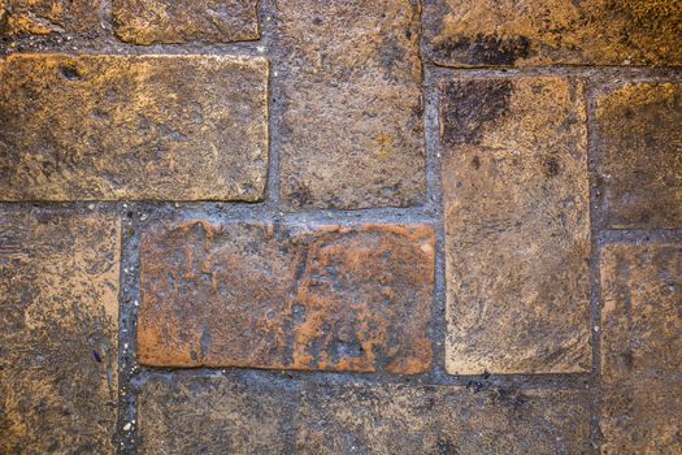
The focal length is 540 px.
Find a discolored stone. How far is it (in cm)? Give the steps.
Location: (516, 226)
Edges: (511, 81), (521, 372)
Span in pixels = √((521 − 511)² + (372 − 81)²) = 291 px
Real span ≈ 21.5 cm
Distance = focal length × real span ÷ span in pixels = 540 × 21.5 ÷ 291 = 39.9 cm
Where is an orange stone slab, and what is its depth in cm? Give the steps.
Location: (286, 297)
Edges: (143, 294), (429, 299)
Span in pixels = √((429 − 143)² + (299 − 294)²) = 286 px
Real span ≈ 21.3 cm
Distance = focal length × real span ÷ span in pixels = 540 × 21.3 ÷ 286 = 40.2 cm
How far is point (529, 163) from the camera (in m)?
0.396
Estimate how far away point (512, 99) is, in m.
0.396
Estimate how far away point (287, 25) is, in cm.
39.9
